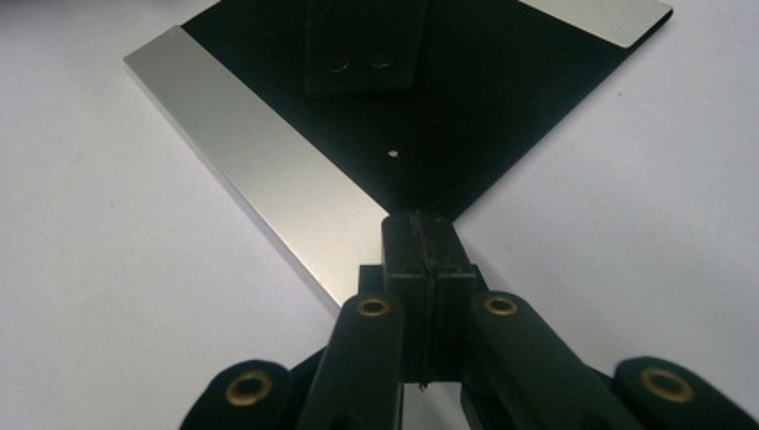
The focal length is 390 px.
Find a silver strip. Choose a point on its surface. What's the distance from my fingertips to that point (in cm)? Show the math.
Where the fingertips would meet: at (409, 237), depth: about 11.2 cm
Silver strip: at (260, 169), depth: about 12.3 cm
Forward = object depth - fingertip depth = 12.3 - 11.2 = 1.1 cm
Right of the fingertips: about -4.6 cm
Down from the fingertips: about -2.1 cm
Total distance = sqrt(forward^2 + right^2 + down^2) = sqrt(1.1^2 + (-4.6)^2 + (-2.1)^2) = 5.2 cm
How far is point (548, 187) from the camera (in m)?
0.119
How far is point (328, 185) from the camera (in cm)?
11.0
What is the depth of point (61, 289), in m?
0.125
